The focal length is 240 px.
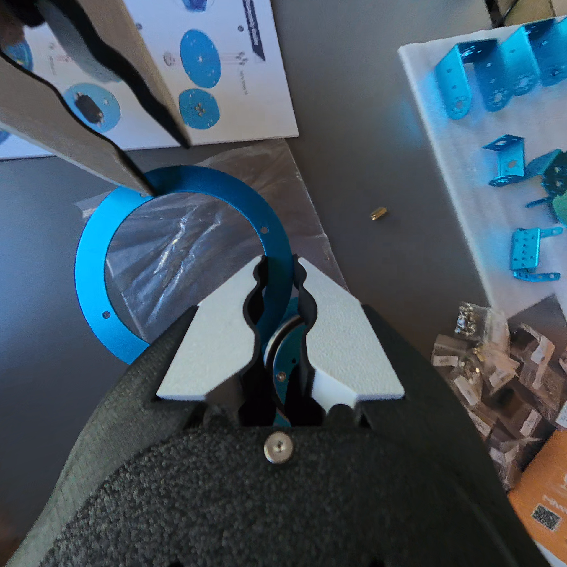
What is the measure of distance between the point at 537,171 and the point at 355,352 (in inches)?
13.18

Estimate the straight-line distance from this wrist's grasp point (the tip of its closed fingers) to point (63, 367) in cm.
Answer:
17.7

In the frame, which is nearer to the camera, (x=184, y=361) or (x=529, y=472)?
(x=184, y=361)

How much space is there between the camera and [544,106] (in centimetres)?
29.0

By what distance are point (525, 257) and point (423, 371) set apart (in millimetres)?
284

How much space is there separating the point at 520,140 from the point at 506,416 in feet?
0.957

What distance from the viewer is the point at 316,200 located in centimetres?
22.4

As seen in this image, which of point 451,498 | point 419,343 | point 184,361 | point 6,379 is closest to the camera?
point 451,498

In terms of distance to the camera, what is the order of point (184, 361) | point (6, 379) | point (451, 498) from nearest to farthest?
point (451, 498) → point (184, 361) → point (6, 379)

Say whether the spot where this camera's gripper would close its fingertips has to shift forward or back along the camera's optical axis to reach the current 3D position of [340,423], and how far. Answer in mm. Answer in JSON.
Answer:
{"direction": "back", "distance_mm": 96}

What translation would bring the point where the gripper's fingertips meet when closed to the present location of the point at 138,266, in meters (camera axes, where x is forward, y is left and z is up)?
(0.035, 0.113, -0.002)

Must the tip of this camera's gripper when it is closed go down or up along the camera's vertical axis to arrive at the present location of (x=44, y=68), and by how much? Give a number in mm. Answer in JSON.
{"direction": "up", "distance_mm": 145}

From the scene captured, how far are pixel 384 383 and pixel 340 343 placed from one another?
0.68 inches

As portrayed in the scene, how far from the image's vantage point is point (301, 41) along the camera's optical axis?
228 millimetres

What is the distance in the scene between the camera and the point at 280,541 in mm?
38

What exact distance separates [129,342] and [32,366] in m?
0.100

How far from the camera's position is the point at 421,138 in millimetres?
254

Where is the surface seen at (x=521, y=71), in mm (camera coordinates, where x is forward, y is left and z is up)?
(267, -267, 237)

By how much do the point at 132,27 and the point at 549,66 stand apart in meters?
0.443

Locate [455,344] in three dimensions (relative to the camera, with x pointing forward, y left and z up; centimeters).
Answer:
(24.3, -17.5, -6.2)

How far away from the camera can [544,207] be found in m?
0.281

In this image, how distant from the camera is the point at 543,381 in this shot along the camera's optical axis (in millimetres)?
268

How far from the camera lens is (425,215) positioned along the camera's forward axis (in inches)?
9.81

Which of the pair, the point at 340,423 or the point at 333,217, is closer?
the point at 340,423

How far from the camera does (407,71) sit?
251 mm

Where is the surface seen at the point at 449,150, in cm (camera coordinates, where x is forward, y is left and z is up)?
(25.5, -17.8, 14.3)
